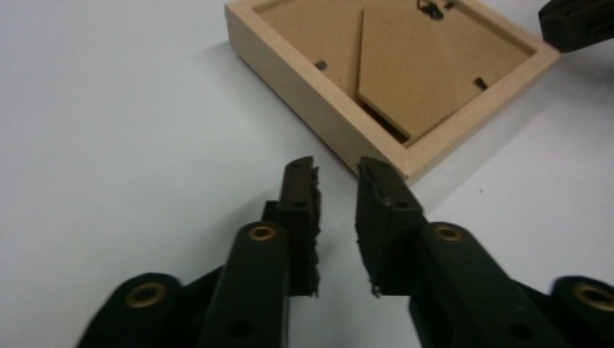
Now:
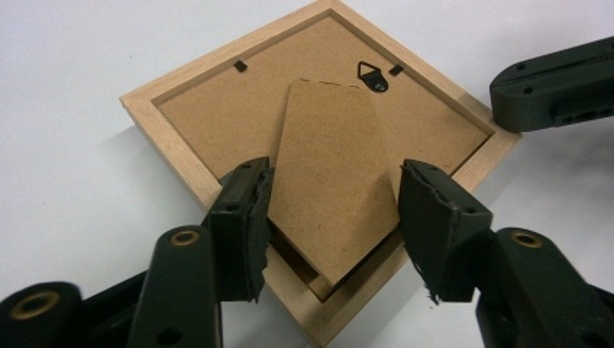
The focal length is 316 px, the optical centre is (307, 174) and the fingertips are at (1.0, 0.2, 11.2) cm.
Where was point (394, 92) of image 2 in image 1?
[449, 20]
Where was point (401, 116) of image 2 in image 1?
[456, 38]
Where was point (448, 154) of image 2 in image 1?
[496, 66]
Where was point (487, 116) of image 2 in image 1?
[529, 38]
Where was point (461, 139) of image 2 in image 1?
[506, 57]
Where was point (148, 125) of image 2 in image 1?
[256, 27]
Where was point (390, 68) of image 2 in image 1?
[444, 4]
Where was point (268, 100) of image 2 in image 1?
[345, 18]
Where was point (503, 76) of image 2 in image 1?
[549, 3]
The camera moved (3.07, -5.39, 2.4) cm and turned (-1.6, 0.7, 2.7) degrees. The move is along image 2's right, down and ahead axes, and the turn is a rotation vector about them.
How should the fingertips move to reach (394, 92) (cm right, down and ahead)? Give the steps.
Same point in image 1: (449, 20)
Lens distortion: small
Without the rotation = (449, 20) rotated by (1.6, -0.7, -2.7) degrees = (439, 3)
Parallax in y = 3 - 92 = -89 px
Pixels from centre = 3 - 174 = -171 px
Depth = (focal length * move down - pixels from centre * move ahead) / parallax = (316 * (-5.39) - (-171) * 2.4) / (-89) = (-1703.24 - (-410.4)) / (-89) = -1292.84 / (-89) = 14.5 cm
Right of the camera = (x - centre x) * depth / focal length = (394 - 307) * 14.5 / 316 = 4.0 cm
Down from the camera = (y - centre y) * depth / focal length = (92 - 174) * 14.5 / 316 = -3.8 cm
From the fingertips = (right, down, depth) - fingertips = (4.0, -3.8, 14.5) - (1.0, 0.2, 11.2) = (3.0, -4.0, 3.3) cm
Would closing now pinch that exact spot? no
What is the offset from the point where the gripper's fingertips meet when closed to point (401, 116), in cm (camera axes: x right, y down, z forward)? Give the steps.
Same point in image 1: (456, 38)
Lens distortion: small
Without the rotation = (456, 38) rotated by (1.6, -0.7, -2.7) degrees = (446, 21)
Parallax in y = 21 - 116 = -95 px
Pixels from centre = 21 - 174 = -153 px
Depth = (focal length * move down - pixels from centre * move ahead) / parallax = (316 * (-5.39) - (-153) * 2.4) / (-95) = (-1703.24 - (-367.2)) / (-95) = -1336.04 / (-95) = 14.1 cm
Right of the camera = (x - centre x) * depth / focal length = (401 - 307) * 14.1 / 316 = 4.2 cm
Down from the camera = (y - centre y) * depth / focal length = (116 - 174) * 14.1 / 316 = -2.6 cm
From the fingertips = (right, down, depth) - fingertips = (4.2, -2.6, 14.1) - (1.0, 0.2, 11.2) = (3.2, -2.8, 2.9) cm
Would closing now pinch that exact spot? no
